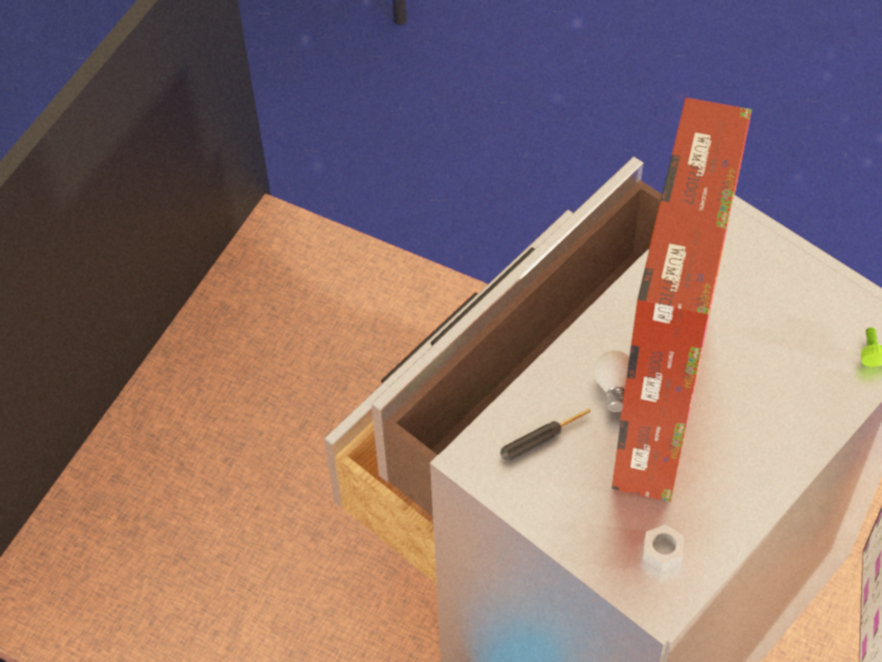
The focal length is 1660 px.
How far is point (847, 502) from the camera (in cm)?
168.1
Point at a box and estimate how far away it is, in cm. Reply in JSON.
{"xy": [678, 296], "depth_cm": 121.1}
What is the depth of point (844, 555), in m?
1.893
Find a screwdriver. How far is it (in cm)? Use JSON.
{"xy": [537, 438], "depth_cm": 146.6}
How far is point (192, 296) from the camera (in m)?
2.149
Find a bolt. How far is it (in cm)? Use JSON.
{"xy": [872, 349], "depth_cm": 150.0}
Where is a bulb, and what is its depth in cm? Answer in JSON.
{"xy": [612, 377], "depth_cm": 148.0}
